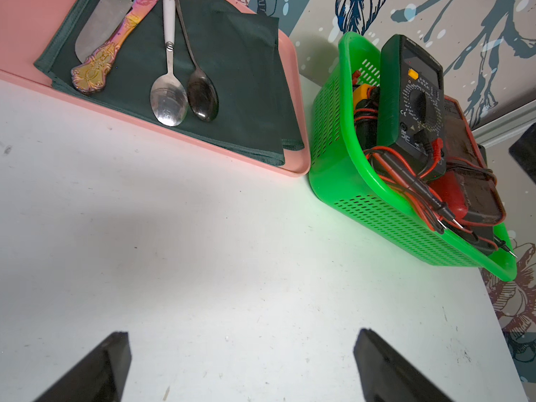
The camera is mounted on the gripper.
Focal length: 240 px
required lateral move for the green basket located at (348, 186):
right
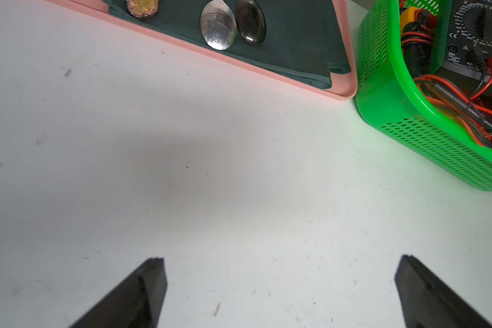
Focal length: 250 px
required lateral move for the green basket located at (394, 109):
right
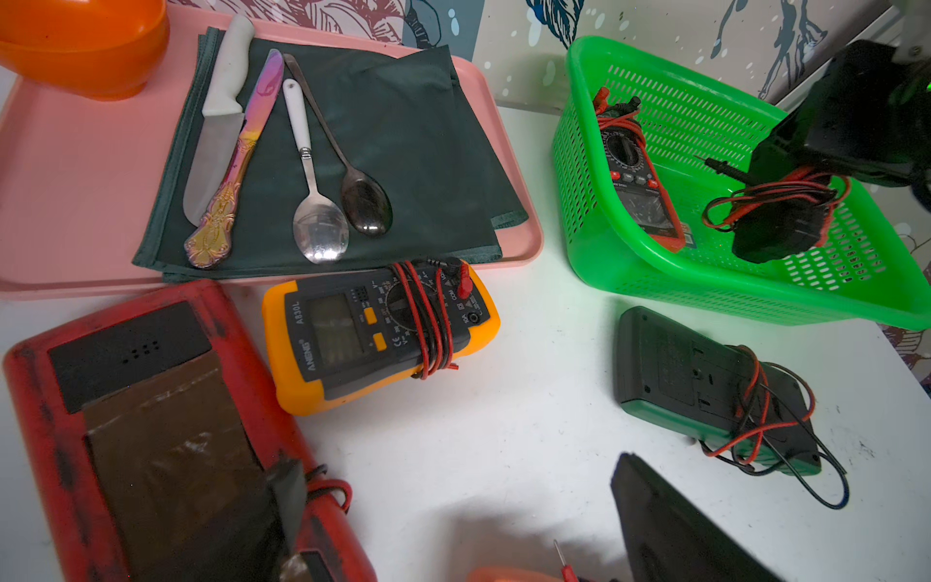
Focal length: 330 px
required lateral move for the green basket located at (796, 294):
right
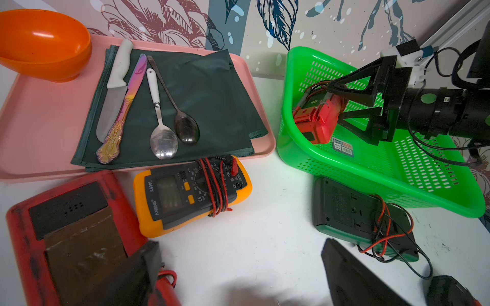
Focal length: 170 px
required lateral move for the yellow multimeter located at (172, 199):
left
